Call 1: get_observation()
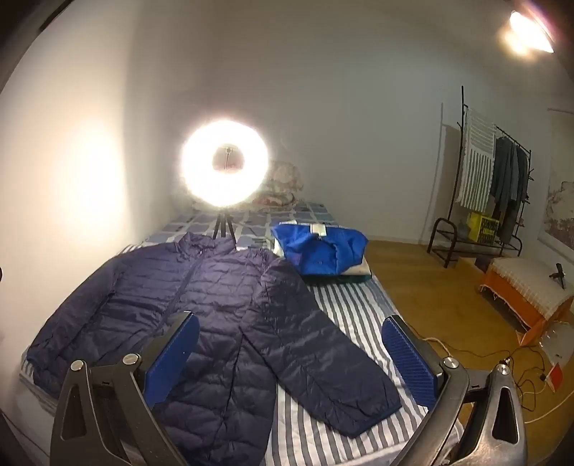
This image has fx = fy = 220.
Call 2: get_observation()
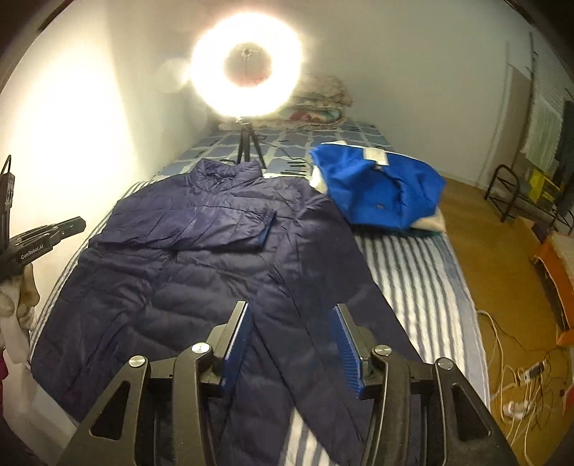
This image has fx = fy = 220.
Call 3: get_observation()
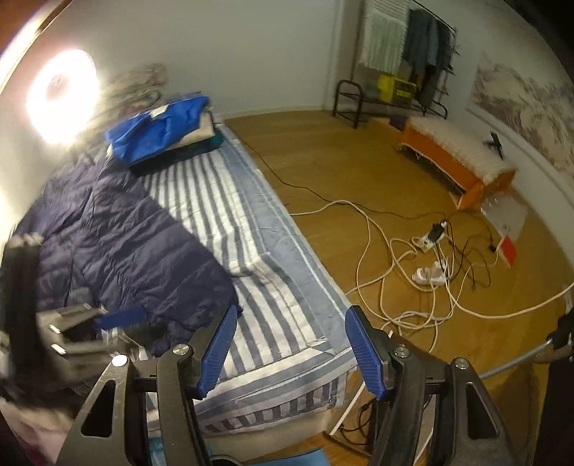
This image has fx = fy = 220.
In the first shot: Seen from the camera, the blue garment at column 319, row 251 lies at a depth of 69.3 centimeters.
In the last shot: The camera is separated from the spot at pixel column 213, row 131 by 45.6 centimeters.
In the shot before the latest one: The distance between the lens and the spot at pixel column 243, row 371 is 24.4 centimeters.
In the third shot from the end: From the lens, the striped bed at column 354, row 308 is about 56.4 centimeters away.
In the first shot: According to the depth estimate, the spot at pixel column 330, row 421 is 25.9 centimeters from the camera.
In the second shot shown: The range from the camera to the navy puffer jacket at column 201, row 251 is 39.2 centimeters.
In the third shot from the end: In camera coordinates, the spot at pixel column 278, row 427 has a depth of 26.0 centimeters.
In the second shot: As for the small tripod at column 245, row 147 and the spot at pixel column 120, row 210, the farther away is the small tripod at column 245, row 147.
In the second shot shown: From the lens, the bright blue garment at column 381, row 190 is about 40.7 centimeters away.
